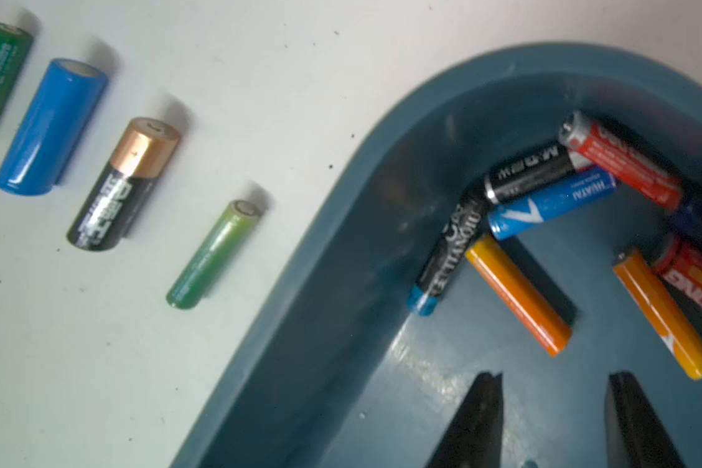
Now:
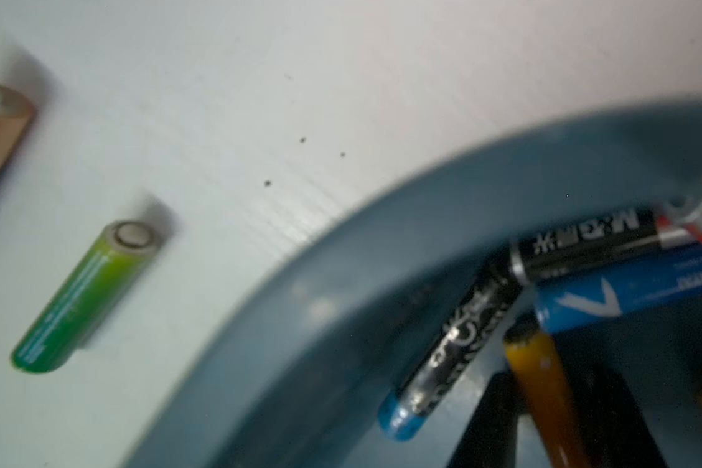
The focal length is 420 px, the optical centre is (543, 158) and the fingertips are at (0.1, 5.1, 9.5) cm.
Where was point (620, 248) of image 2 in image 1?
[548, 173]
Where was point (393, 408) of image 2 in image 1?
[416, 294]
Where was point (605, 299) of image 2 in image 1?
[531, 210]
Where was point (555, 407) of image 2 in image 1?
[516, 283]
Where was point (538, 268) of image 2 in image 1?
[502, 190]
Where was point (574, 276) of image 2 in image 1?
[523, 197]
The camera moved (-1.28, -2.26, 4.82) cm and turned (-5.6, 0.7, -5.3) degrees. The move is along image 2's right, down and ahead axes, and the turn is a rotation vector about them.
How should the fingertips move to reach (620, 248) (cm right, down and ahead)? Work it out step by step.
In image 1: (548, 173)
Lens distortion: small
Without the rotation = (548, 173) rotated by (5.6, -0.7, 5.3) degrees = (543, 132)
Disparity in y = 132 - 248 = -116 px
Pixels from centre = 132 - 158 = -26 px
Depth = (focal length · move down - pixels from centre · move ahead) / disparity = (420 · (-2.26) - (-26) · 4.82) / (-116) = (-949.2 - (-125.32)) / (-116) = -823.88 / (-116) = 7.1 cm
Right of the camera = (x - centre x) · depth / focal length = (620 - 543) · 7.1 / 420 = 1.3 cm
Down from the camera = (y - centre y) · depth / focal length = (248 - 158) · 7.1 / 420 = 1.5 cm
From the fingertips = (right, down, depth) - fingertips = (1.3, 1.5, 7.1) - (0.1, 5.1, 9.5) = (1.2, -3.6, -2.4) cm
Between the fingers? no
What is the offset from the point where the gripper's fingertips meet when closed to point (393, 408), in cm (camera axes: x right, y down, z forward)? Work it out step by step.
In image 1: (416, 294)
Lens distortion: small
Without the rotation = (416, 294) rotated by (5.6, -0.7, 5.3) degrees = (404, 238)
Disparity in y = 238 - 408 = -170 px
Pixels from centre = 238 - 158 = 80 px
Depth = (focal length · move down - pixels from centre · move ahead) / disparity = (420 · (-2.26) - 80 · 4.82) / (-170) = (-949.2 - 385.6) / (-170) = -1334.8 / (-170) = 7.9 cm
Right of the camera ≈ -2.8 cm
Down from the camera ≈ 4.4 cm
From the fingertips = (right, down, depth) - fingertips = (-2.8, 4.4, 7.9) - (0.1, 5.1, 9.5) = (-2.9, -0.7, -1.6) cm
Between the fingers? maybe
